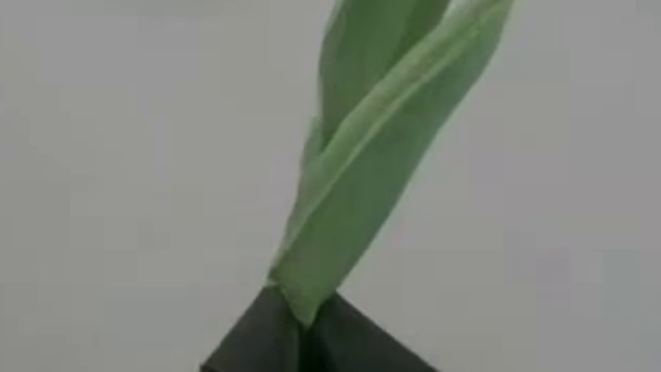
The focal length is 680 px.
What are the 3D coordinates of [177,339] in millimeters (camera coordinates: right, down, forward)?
(-63, 63, 267)

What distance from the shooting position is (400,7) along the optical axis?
10.3cm

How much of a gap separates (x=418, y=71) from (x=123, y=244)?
21.9cm

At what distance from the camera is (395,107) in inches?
3.85

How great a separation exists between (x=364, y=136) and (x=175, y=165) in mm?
218

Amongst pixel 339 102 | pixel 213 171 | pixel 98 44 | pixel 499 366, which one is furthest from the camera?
pixel 98 44

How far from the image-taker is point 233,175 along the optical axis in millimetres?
299

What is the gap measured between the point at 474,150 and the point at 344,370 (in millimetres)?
234

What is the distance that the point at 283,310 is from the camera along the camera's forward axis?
0.092m

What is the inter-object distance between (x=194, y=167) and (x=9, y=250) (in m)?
0.092

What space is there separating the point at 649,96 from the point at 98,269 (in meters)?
0.248

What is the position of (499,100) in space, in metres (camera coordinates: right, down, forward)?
(0.073, -0.038, 0.310)

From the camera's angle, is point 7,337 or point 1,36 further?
point 1,36

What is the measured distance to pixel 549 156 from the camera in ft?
0.975

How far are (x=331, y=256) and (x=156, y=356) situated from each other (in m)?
0.187

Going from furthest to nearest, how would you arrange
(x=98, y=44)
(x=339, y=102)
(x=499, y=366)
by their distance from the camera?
(x=98, y=44)
(x=499, y=366)
(x=339, y=102)

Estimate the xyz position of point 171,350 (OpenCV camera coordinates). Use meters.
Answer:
(-0.065, 0.067, 0.266)

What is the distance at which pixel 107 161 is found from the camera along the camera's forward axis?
30.4 cm

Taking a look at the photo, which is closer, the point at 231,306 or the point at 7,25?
the point at 231,306

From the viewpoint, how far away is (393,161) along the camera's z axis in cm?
10.0

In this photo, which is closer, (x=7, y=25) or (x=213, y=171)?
(x=213, y=171)

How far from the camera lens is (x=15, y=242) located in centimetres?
28.8

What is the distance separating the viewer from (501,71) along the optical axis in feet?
1.038
